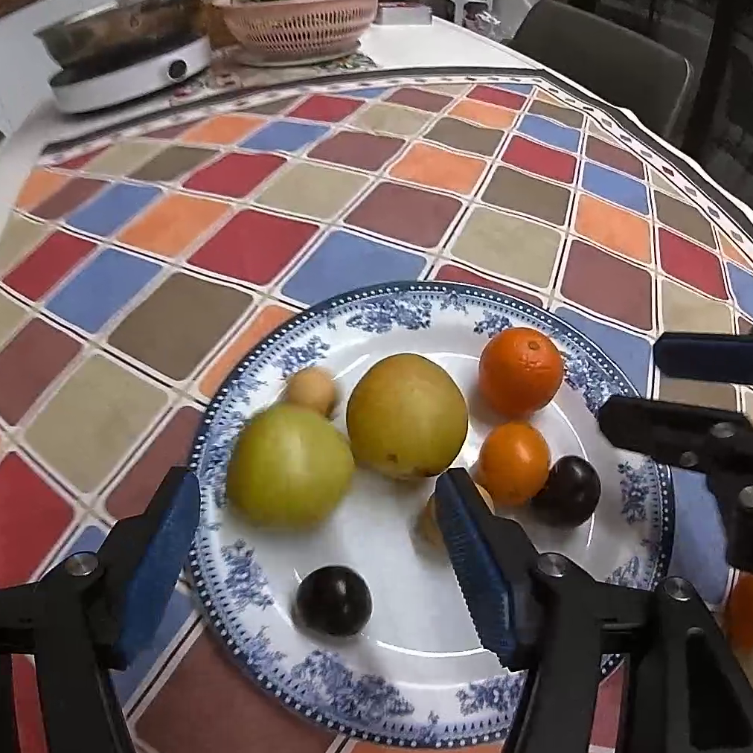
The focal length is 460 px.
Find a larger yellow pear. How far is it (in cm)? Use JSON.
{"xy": [405, 425], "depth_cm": 16.2}
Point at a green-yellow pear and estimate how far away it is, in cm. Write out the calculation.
Position in the image: (289, 475)
Edge pixels: (270, 529), (310, 410)
Apparent span = √((310 - 270)² + (529 - 410)²) = 126 px
True span ≈ 4.5 cm
Distance = focal length · true span / apparent span = 460 · 4.5 / 126 = 16.4 cm
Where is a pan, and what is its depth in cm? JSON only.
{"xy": [126, 24], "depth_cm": 42.7}
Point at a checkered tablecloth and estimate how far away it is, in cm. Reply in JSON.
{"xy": [322, 204], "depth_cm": 32.2}
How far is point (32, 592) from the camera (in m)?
0.068
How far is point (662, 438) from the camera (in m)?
0.103
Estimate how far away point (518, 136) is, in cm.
38.9
